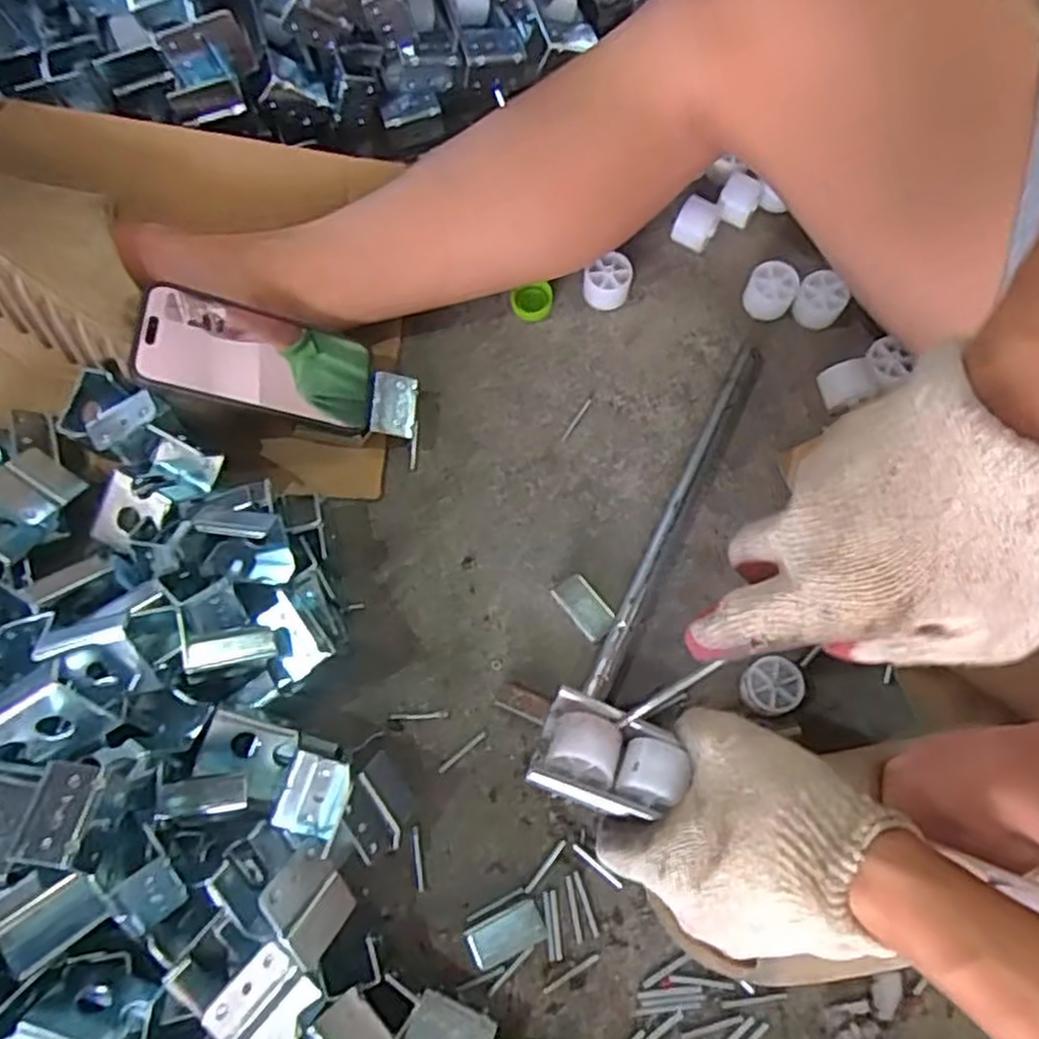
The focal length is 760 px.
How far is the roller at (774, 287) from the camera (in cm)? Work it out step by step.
Endpoints: (770, 260), (770, 322)
Actual size ≈ 4.6 cm
Size in the image = 322 - 260 = 62 px
Depth = focal length × actual size / size in the image = 760 × 4.6 / 62 = 56.4 cm
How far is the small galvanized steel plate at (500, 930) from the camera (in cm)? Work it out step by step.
Endpoints: (470, 955), (541, 916)
Actual size ≈ 4.8 cm
Size in the image = √((541 - 470)² + (955 - 916)²) = 81 px
Depth = focal length × actual size / size in the image = 760 × 4.8 / 81 = 45.0 cm
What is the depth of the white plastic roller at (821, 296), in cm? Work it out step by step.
Endpoints: (821, 270), (821, 330)
Actual size ≈ 4.4 cm
Size in the image = 330 - 270 = 60 px
Depth = focal length × actual size / size in the image = 760 × 4.4 / 60 = 55.7 cm
